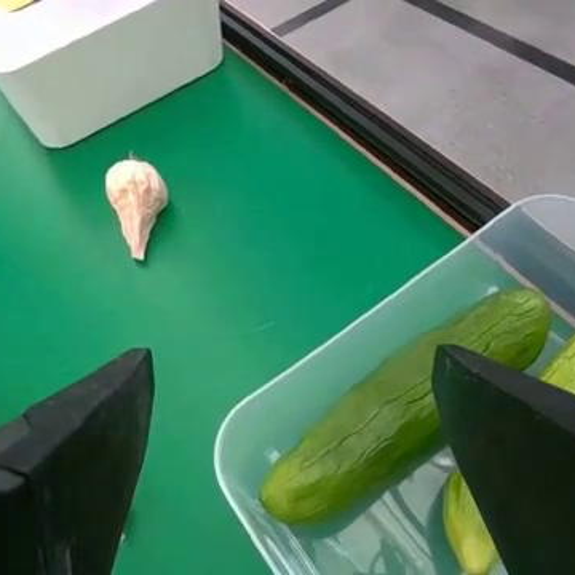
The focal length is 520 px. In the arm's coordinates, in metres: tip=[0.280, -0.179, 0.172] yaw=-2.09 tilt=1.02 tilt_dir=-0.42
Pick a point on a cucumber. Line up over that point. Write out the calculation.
Cucumber: at (374, 433)
Going straight down, the gripper lands at: (314, 523)
Error right in the image ~ 0.029 m
Error up in the image ~ 0.032 m
Image right, in the arm's axes = (cos(yaw), sin(yaw)) = (cos(-2.09), sin(-2.09)) = (-0.496, -0.868)
Image up, in the arm's axes = (-sin(yaw), cos(yaw)) = (0.868, -0.496)
Move = error right * image right + error up * image up = 0.029 * (-0.496, -0.868) + 0.032 * (0.868, -0.496) = (0.013, -0.041) m
Goal = tip + move = (0.280, -0.179) + (0.013, -0.041) = (0.293, -0.220) m
Distance to move = sqrt(0.013**2 + (-0.041)**2) = 0.043 m
Lined up to begin with (within 0.02 m)? 0.043 >= 0.02, so no
